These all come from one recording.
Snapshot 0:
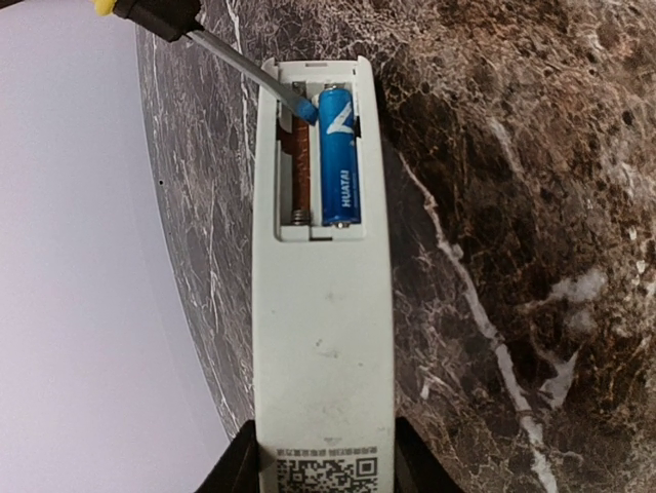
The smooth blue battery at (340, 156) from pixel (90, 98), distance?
The distance is about 59.9 centimetres.
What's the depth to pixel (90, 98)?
The camera is 47.7 centimetres from pixel (90, 98).
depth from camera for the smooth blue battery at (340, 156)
Looks like 9.3 centimetres.
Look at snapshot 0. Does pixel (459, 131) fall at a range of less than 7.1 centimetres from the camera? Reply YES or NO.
NO
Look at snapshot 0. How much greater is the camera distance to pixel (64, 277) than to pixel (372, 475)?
Something like 36.0 centimetres.
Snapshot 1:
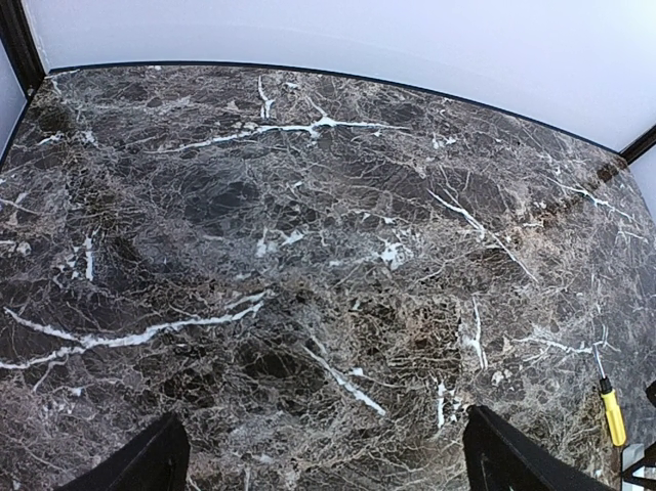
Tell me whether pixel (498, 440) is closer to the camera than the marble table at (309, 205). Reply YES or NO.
YES
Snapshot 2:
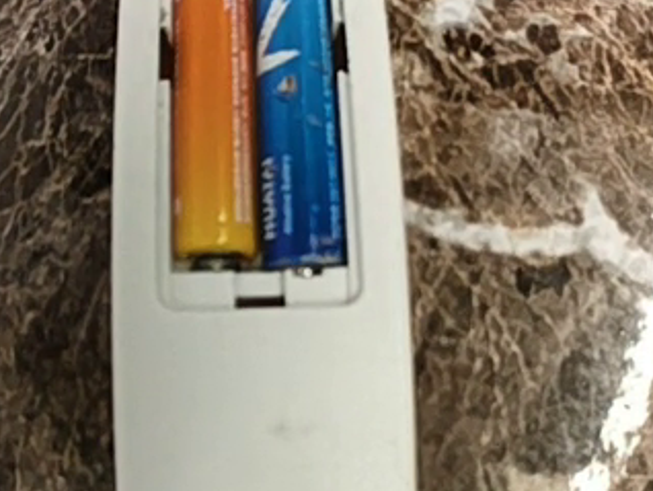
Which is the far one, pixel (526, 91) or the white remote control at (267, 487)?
The farther one is pixel (526, 91).
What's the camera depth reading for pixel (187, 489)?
Roughly 7.5 centimetres.
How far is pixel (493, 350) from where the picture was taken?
Around 10.0 centimetres.
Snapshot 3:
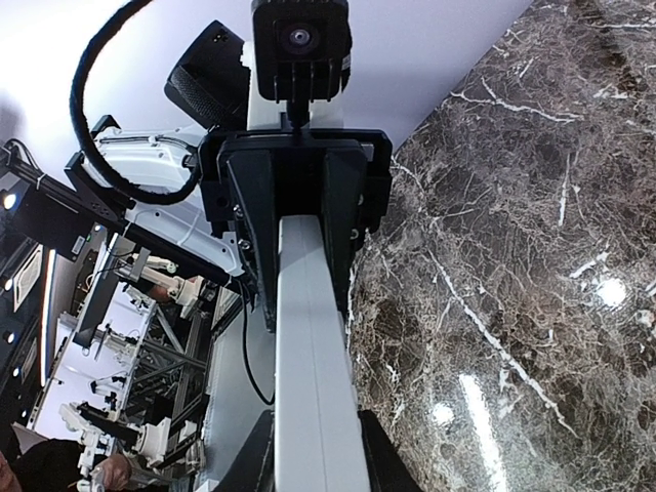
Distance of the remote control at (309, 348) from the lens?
Roughly 9.5 centimetres.
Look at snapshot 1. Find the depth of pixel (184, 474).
Pixel (184, 474) sits about 8.7 centimetres away.
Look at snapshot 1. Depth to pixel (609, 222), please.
45.5 centimetres or so.
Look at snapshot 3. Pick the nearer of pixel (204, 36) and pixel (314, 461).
pixel (314, 461)
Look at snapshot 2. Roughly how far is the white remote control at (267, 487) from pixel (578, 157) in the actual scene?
It comes to 6.9 centimetres.
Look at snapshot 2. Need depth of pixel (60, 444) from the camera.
Approximately 9.8 centimetres.
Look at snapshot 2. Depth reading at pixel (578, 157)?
Somewhere near 10.6 centimetres.
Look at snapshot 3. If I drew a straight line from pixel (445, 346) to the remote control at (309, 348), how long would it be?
roughly 28.0 centimetres
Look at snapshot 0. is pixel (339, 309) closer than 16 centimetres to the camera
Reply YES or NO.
YES
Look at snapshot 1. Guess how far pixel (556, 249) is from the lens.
Pixel (556, 249) sits about 38.4 centimetres away.
